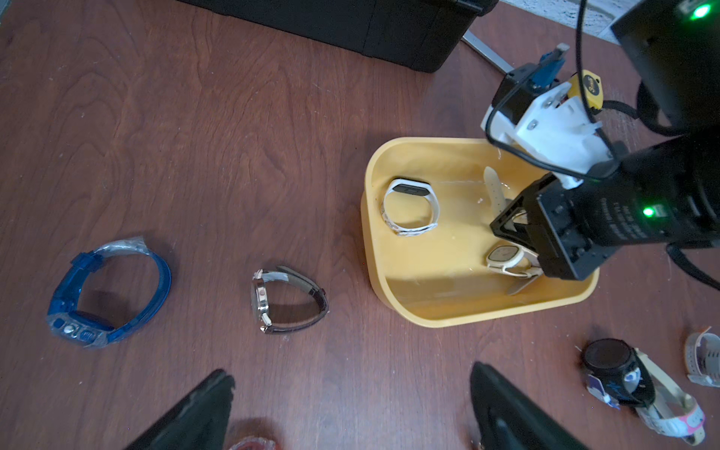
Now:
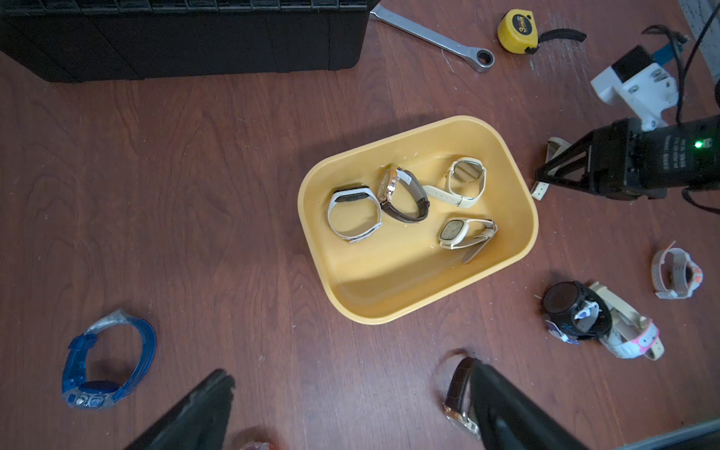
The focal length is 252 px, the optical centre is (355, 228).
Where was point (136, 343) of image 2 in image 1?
[147, 282]
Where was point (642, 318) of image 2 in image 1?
[688, 397]
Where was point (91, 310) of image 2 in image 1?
[104, 230]
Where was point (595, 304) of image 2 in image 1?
[638, 370]
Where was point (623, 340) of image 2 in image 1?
[660, 416]
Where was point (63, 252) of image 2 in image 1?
[91, 157]
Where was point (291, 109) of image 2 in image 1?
[366, 91]
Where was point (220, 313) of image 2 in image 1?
[250, 275]
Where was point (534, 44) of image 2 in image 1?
[599, 106]
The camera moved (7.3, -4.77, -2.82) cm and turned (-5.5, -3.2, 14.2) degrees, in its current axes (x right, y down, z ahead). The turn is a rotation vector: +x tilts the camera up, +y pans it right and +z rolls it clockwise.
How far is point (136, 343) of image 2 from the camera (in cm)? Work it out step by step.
In image 1: (147, 282)
Lens distortion: small
Without the rotation = (147, 282) rotated by (5.5, 3.2, -14.2) degrees = (189, 300)
Shift in x = 189 - 136 = 53 px
Pixels from centre = 189 - 355 = -166 px
Depth = (focal length · move right - pixels from centre · move ahead) / shift = (252 · 7.3 - (-166) · (-2.82)) / 53 = (1839.6 - 468.12) / 53 = 1371.48 / 53 = 25.9 cm
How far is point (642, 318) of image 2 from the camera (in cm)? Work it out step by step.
In image 1: (688, 397)
Lens distortion: small, but non-square pixels can throw off triangulation
Estimated depth ≈ 29.2 cm
